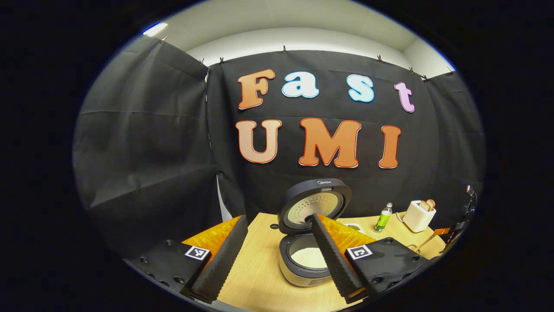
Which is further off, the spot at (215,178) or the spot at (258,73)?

spot at (215,178)

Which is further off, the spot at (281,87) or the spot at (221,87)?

spot at (221,87)

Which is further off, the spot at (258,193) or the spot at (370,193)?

spot at (258,193)

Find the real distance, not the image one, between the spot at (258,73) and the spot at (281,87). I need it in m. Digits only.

0.244

